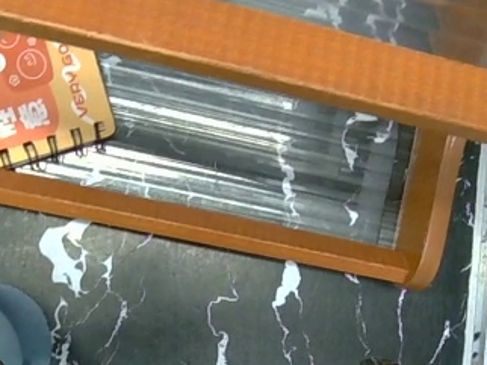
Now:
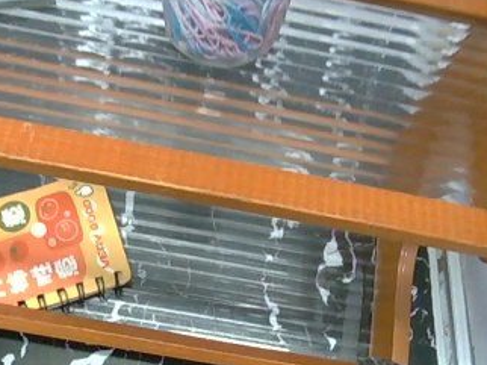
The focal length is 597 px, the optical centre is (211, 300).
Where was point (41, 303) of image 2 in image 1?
[5, 160]
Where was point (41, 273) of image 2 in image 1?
[3, 121]
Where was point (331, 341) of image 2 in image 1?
[352, 215]
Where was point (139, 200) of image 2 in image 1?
hidden
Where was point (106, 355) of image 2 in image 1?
[86, 223]
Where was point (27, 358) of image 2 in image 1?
out of view
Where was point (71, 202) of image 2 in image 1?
hidden
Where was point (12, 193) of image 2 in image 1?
out of view
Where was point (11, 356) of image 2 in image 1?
out of view
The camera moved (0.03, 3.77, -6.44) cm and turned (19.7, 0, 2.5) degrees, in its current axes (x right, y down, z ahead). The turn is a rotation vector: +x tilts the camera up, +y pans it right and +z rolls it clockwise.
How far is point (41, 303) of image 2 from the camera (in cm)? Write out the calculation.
Match in image 1: (5, 160)
Lens distortion: small
Without the rotation = (5, 160) rotated by (-19.7, 0, -2.5) degrees = (7, 377)
Disparity in y = 377 - 303 = 74 px
Pixels from centre = 377 - 300 = 77 px
Depth = (focal length · move down - pixels from centre · move ahead) / disparity = (597 · 3.77 - 77 · (-6.44)) / 74 = (2250.69 - (-495.88)) / 74 = 2746.57 / 74 = 37.1 cm
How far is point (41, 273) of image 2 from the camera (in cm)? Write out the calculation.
Match in image 1: (3, 121)
Lens distortion: small
Without the rotation = (3, 121) rotated by (-19.7, 0, -2.5) degrees = (8, 340)
Disparity in y = 340 - 273 = 67 px
Pixels from centre = 340 - 300 = 40 px
Depth = (focal length · move down - pixels from centre · move ahead) / disparity = (597 · 3.77 - 40 · (-6.44)) / 67 = (2250.69 - (-257.6)) / 67 = 2508.29 / 67 = 37.4 cm
